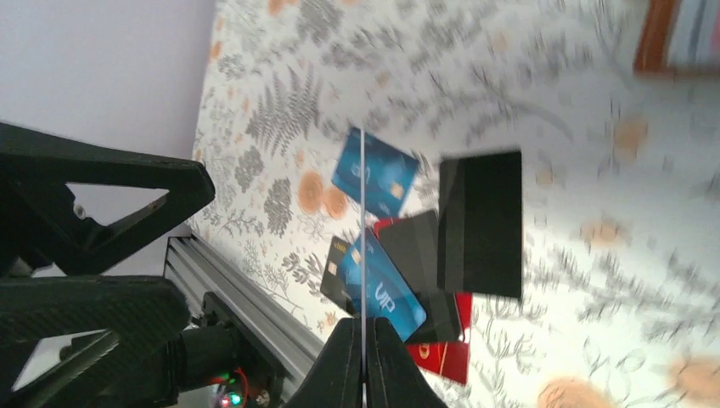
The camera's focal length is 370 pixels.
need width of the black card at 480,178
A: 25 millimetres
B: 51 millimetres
B
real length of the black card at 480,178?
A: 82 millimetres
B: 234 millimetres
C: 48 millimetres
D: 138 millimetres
A
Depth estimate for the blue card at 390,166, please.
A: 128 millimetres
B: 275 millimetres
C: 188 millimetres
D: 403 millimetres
B
